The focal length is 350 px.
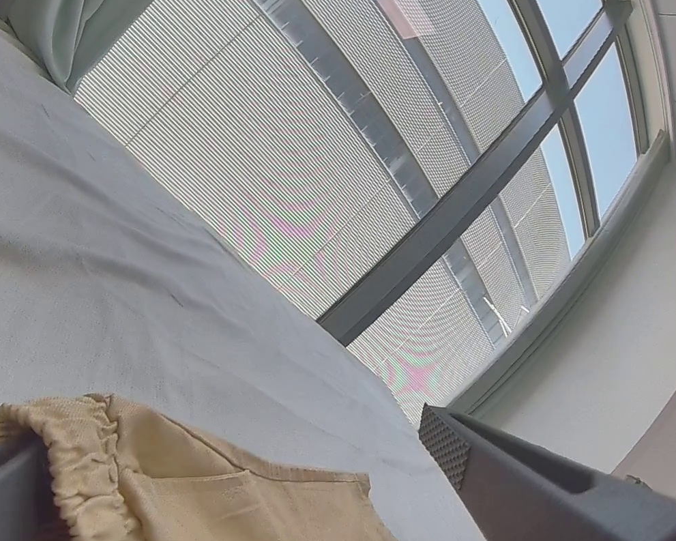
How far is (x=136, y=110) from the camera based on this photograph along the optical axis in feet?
2.69

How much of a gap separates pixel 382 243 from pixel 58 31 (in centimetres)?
132.9

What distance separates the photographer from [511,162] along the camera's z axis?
56.87 inches

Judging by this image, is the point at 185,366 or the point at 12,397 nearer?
the point at 12,397

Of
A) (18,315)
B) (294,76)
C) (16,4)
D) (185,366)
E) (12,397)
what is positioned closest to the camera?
(12,397)

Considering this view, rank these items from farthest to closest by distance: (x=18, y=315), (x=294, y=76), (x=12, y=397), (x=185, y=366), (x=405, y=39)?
(x=405, y=39) → (x=294, y=76) → (x=185, y=366) → (x=18, y=315) → (x=12, y=397)

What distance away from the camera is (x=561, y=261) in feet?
6.74

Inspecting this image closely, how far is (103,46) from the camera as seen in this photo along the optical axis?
0.65 metres

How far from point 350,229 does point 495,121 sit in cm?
87.0

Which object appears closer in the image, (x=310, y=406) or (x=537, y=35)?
(x=310, y=406)

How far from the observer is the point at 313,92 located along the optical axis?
1.07 metres

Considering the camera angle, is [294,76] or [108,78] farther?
[294,76]

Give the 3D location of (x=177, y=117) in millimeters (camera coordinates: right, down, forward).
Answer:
(-452, -447, 887)

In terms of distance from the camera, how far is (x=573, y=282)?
1915mm

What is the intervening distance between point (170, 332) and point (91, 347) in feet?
0.40

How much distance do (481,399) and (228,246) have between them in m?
1.62

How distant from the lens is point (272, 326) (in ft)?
2.36

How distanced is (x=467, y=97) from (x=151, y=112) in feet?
4.10

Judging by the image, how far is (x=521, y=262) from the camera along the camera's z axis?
1.84 metres

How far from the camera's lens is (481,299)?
1.78 metres

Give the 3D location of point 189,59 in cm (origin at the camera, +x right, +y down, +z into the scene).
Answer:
(-39.5, -60.1, 83.1)

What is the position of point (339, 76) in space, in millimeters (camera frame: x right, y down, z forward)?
(28, -645, 1096)

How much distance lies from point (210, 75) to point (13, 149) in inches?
30.33
